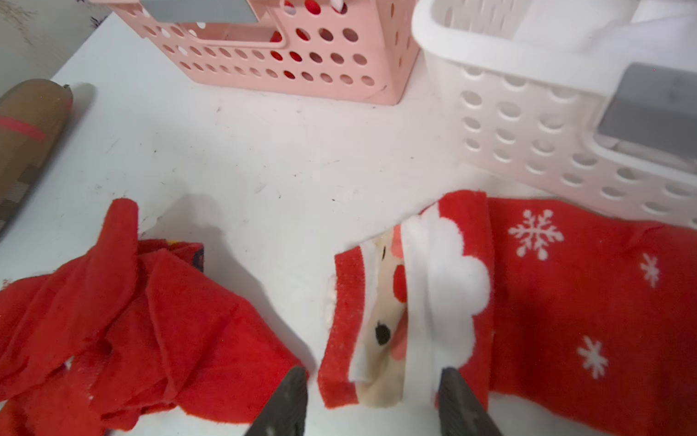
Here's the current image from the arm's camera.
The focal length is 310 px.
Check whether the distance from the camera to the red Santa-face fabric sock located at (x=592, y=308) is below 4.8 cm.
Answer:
no
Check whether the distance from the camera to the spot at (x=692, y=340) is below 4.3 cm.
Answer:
no
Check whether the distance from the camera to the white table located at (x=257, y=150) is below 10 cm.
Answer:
no
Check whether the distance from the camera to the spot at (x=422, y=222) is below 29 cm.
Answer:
yes
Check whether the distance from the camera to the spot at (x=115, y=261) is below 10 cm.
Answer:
no
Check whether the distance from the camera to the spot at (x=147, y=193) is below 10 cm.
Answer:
no
